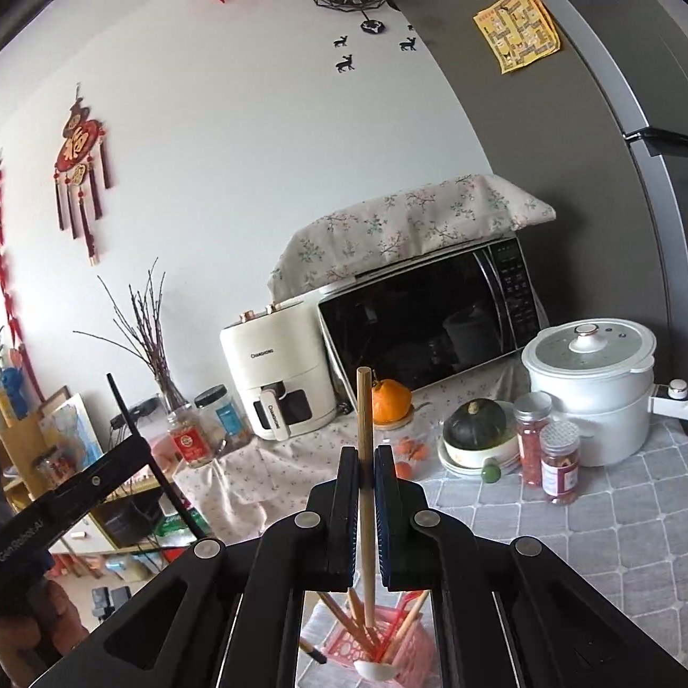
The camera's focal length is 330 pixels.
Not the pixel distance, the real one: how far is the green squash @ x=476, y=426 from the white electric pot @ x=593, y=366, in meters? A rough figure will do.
approx 0.22 meters
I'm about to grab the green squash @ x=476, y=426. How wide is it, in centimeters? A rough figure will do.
Close to 12 centimeters.
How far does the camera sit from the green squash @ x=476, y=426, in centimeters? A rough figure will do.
The depth is 52 centimeters.
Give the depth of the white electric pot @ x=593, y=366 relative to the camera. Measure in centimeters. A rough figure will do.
Approximately 38 centimeters.
